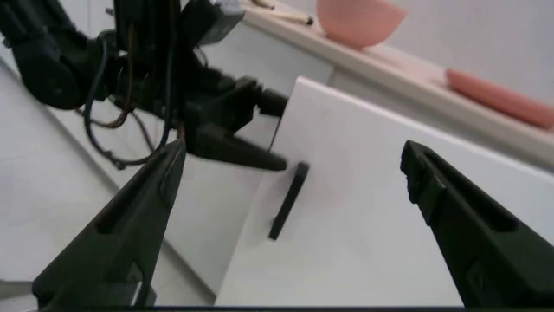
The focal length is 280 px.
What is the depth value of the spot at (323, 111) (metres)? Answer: Roughly 0.249 meters.
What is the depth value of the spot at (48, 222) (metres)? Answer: Roughly 0.884 meters.
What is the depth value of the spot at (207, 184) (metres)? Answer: Roughly 0.642 meters.
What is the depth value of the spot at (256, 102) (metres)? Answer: Roughly 0.278 meters.
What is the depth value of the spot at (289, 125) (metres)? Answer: Roughly 0.264 meters.
